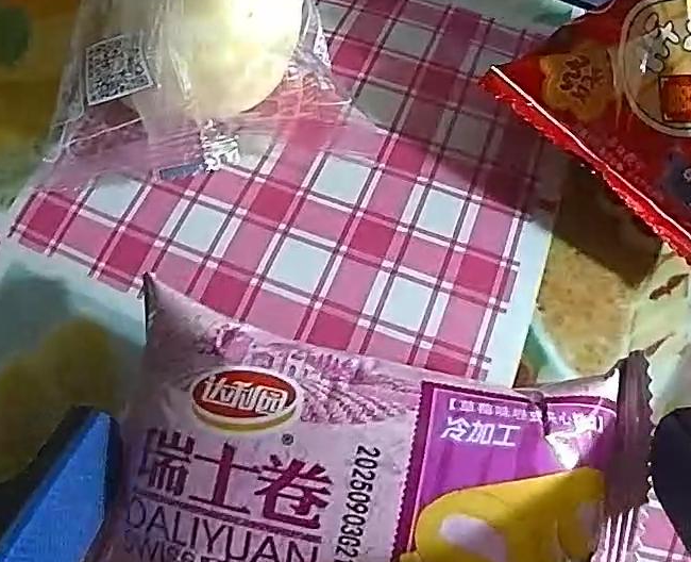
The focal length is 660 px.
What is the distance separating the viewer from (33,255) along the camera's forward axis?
15.4cm

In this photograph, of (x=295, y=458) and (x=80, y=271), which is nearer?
(x=295, y=458)

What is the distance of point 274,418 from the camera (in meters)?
0.104

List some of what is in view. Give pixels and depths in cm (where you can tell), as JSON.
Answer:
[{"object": "purple Swiss roll packet", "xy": [375, 499], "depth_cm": 9.8}, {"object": "red snack bag", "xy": [662, 84], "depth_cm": 13.8}, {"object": "clear-wrapped white bun", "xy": [216, 31]}]

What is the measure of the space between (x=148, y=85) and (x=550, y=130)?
0.096 meters

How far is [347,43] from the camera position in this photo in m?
0.185

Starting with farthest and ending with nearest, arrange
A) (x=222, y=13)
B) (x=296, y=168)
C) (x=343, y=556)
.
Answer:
(x=296, y=168) > (x=222, y=13) > (x=343, y=556)

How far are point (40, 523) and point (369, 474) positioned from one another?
1.99 inches

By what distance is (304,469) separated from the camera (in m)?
0.100

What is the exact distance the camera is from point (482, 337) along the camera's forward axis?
0.482 feet

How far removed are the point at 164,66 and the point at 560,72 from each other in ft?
0.320

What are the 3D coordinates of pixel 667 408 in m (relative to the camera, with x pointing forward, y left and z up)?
(0.139, -0.075, -0.031)

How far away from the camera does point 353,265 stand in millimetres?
154

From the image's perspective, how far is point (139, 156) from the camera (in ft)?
0.523

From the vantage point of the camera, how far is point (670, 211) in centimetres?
14.6

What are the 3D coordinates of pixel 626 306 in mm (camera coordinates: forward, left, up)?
(151, -69, -7)

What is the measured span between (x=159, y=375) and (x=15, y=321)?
0.061 meters

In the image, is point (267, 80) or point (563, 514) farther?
point (267, 80)
